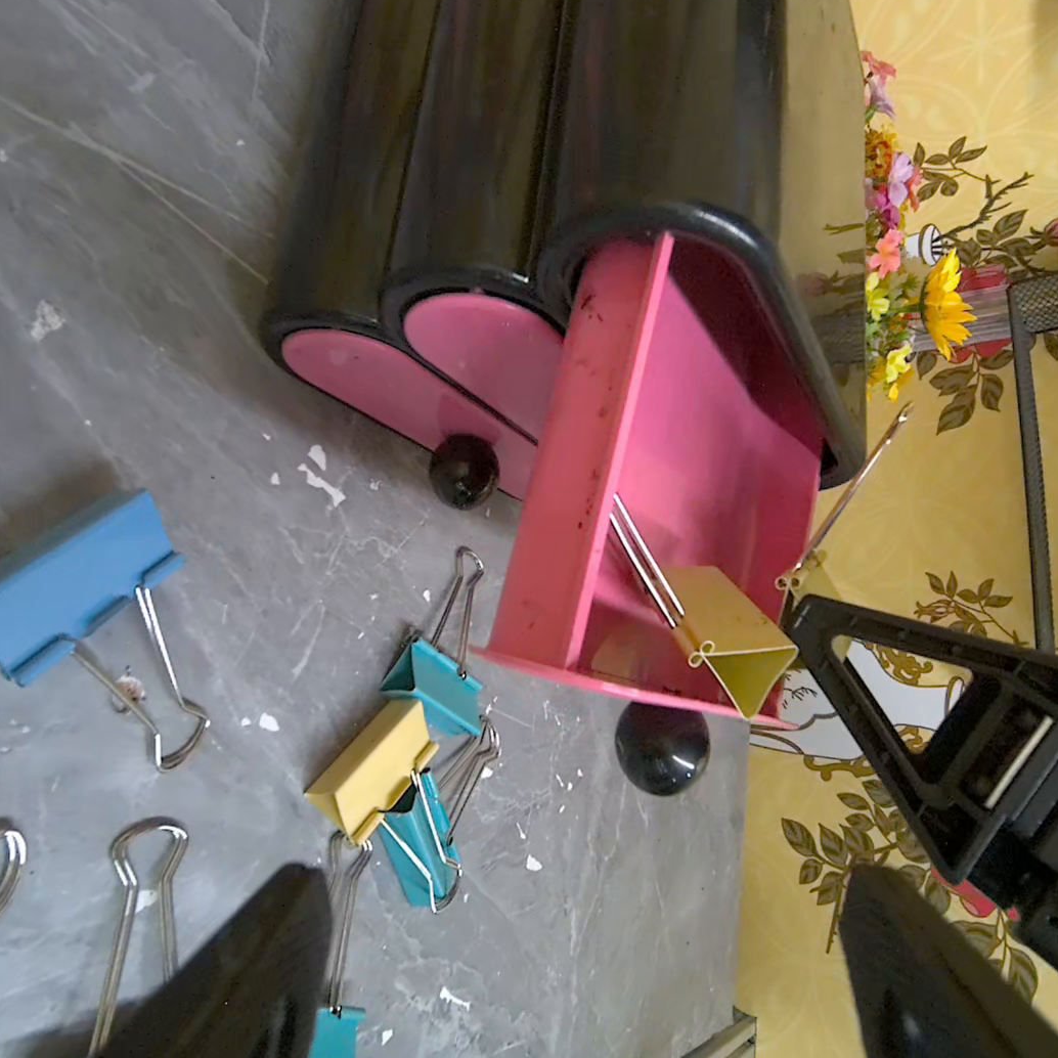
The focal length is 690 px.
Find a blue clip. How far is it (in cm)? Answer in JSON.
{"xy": [42, 600], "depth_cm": 17.6}
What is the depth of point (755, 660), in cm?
20.1
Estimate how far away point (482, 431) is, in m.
0.286
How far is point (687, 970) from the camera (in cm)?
56.5
